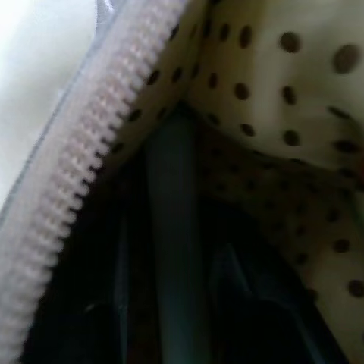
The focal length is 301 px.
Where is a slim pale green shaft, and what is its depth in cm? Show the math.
Pixel: (174, 228)
Edges: (154, 242), (199, 238)
Size in the image = √((199 - 154)² + (242 - 238)²) = 45 px
True size ≈ 1.2 cm
Depth = focal length × true size / size in the image = 301 × 1.2 / 45 = 8.0 cm
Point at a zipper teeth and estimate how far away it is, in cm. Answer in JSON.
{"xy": [95, 152], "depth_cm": 5.1}
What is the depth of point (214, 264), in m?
0.070
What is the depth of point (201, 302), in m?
0.078
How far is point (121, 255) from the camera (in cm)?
6.6
